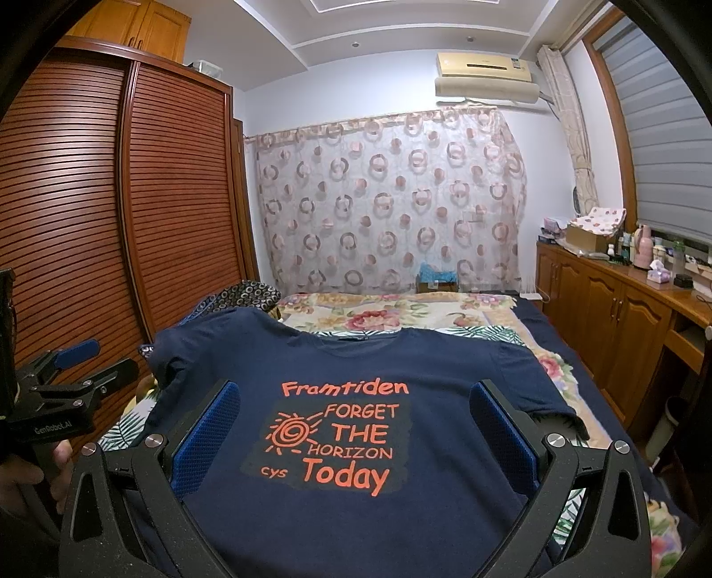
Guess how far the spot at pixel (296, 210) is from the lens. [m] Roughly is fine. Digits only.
2.29

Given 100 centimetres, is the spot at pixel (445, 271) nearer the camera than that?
No

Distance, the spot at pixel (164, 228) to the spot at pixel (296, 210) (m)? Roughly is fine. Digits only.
1.50

